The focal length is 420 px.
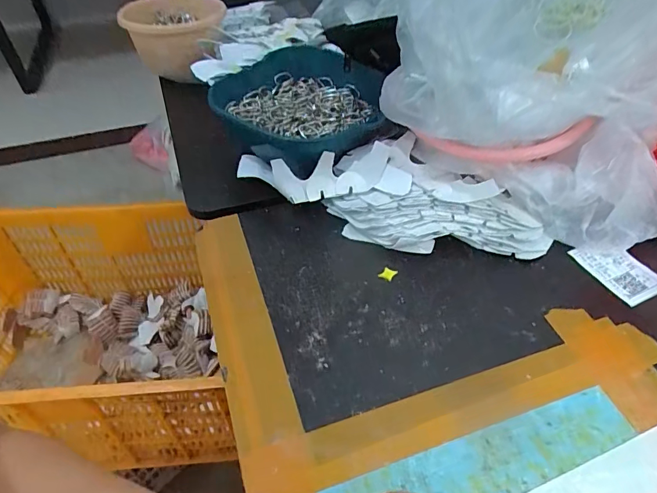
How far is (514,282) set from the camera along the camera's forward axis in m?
0.437

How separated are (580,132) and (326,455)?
41.9 centimetres

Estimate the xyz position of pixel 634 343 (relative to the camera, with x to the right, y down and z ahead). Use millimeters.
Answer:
(280, 88, 386)

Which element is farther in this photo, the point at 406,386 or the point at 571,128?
the point at 571,128

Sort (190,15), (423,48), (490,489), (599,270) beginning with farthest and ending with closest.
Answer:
(190,15) > (599,270) > (423,48) > (490,489)

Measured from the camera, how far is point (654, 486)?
11.93 inches

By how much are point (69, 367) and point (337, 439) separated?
0.789 meters

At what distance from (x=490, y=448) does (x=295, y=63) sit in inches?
20.52

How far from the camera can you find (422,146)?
1.706 ft

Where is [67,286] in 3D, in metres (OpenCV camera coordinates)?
(-0.582, 0.090, 0.943)

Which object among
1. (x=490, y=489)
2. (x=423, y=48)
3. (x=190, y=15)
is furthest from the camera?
(x=190, y=15)

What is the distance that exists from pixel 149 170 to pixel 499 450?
5.644 feet

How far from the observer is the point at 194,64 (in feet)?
1.943

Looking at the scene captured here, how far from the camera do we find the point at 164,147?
1658 mm

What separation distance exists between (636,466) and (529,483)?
0.273ft

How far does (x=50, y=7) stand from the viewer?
1831 millimetres

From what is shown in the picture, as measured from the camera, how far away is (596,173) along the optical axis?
43.8 cm

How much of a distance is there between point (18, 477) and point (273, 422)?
0.169 metres

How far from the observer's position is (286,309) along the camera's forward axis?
1.360 feet

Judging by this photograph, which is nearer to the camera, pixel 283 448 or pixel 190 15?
pixel 283 448

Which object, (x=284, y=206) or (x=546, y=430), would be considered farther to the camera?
(x=284, y=206)

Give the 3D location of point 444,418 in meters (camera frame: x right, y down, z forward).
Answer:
(0.093, 0.137, 0.337)

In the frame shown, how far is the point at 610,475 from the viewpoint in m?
0.307
